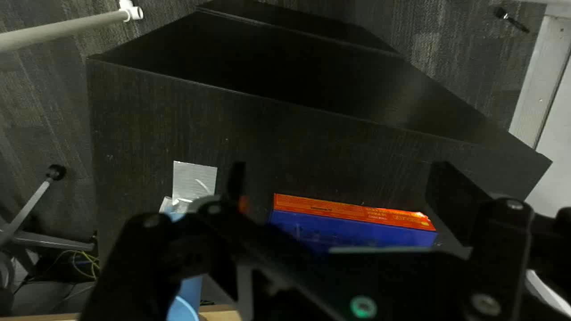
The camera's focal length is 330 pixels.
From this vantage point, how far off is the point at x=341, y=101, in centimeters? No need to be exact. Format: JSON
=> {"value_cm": 35}
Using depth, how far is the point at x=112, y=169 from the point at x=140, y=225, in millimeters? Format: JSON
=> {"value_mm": 300}
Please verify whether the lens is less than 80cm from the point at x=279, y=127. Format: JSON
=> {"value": true}
